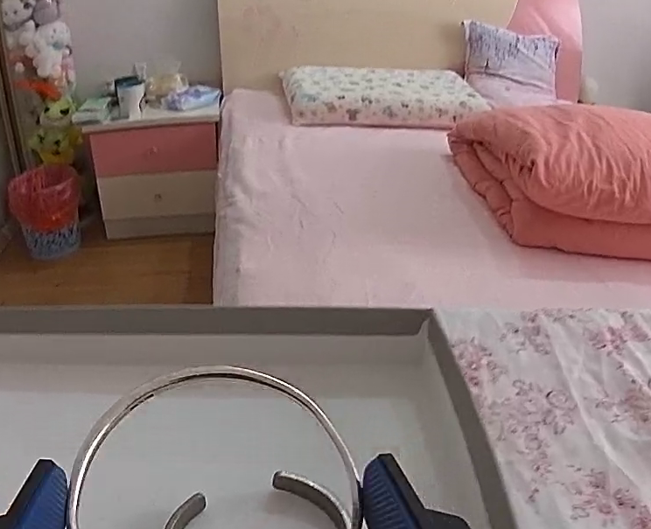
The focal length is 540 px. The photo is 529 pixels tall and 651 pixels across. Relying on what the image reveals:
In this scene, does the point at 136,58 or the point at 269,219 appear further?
the point at 136,58

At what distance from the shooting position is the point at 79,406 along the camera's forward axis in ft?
0.715

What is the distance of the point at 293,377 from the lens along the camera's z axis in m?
0.244

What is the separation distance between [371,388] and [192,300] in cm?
136.8

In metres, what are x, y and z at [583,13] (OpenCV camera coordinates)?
(1.169, -1.102, 1.988)

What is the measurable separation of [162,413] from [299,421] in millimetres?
60

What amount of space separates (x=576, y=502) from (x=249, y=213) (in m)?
0.957

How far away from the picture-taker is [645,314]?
321 millimetres

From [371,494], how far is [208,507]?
3.87 inches

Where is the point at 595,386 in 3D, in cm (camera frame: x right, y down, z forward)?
(14.8, 5.9, 25.9)

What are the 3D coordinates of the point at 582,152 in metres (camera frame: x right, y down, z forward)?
(0.515, -0.229, 0.972)

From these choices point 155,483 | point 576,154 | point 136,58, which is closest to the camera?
point 155,483

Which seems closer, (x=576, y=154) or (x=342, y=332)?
(x=342, y=332)

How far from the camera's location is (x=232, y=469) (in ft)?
0.647

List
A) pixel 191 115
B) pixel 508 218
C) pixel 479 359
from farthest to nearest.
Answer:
pixel 191 115 > pixel 508 218 > pixel 479 359

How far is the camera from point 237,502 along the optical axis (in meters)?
0.185

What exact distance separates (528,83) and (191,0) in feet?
4.196

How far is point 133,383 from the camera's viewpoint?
232 millimetres

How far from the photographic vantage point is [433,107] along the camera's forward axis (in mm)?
1605

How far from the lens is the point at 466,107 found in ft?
5.297

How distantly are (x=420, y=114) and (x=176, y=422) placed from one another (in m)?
1.528

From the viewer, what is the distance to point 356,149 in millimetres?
1433

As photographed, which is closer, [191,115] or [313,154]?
[313,154]
